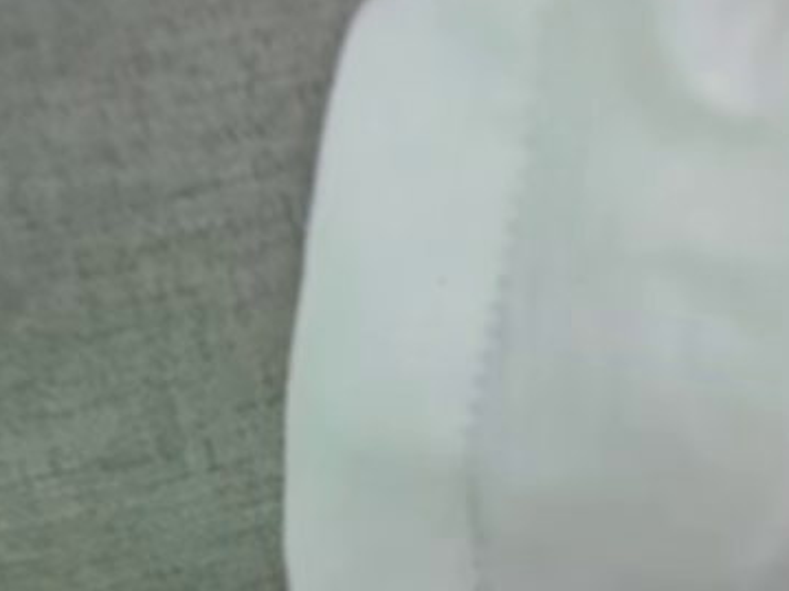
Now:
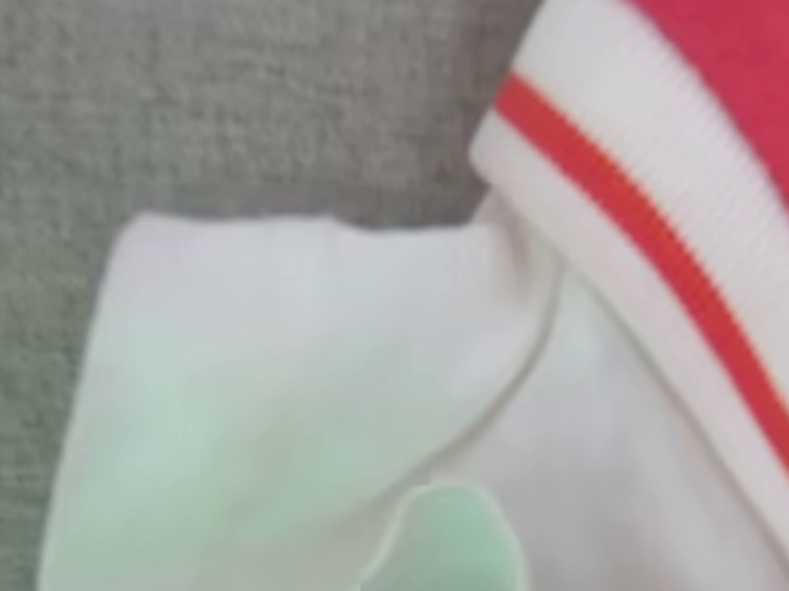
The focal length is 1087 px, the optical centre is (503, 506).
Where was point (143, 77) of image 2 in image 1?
out of view
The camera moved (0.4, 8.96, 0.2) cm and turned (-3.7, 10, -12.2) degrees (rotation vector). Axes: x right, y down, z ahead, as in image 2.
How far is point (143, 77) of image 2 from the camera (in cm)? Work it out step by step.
Match in image 1: out of view, so can't triangulate
Depth by eye ≈ 9.8 cm
